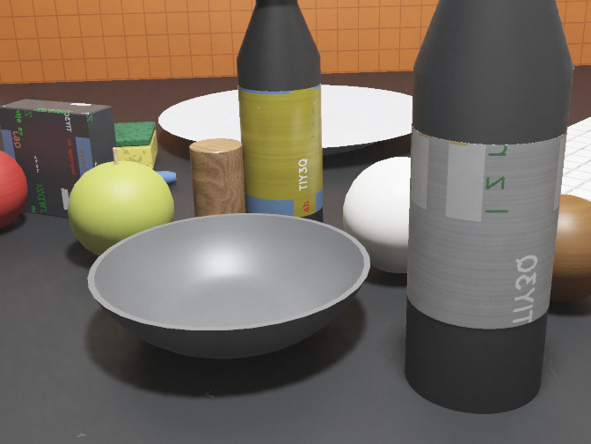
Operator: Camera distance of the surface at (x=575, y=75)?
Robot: 999 mm.
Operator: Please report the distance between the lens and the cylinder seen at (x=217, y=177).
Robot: 471 mm.
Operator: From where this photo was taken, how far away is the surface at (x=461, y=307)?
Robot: 297 mm.
